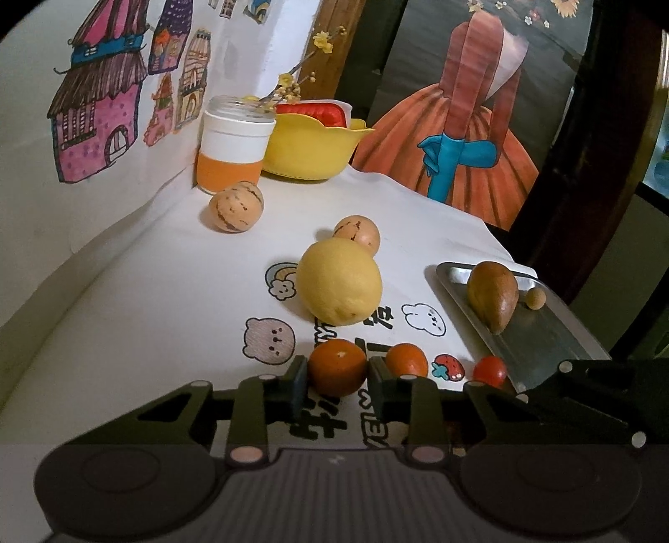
From the camera, point (413, 87) is more distant than point (154, 282) by 0.477 m.
Between point (291, 111) and point (518, 164), the one that lies farther from the camera is point (518, 164).
Checking point (425, 130) against point (578, 361), the one with less depth is point (578, 361).
Along the camera's viewing axis, point (216, 288) is 0.207 m out.
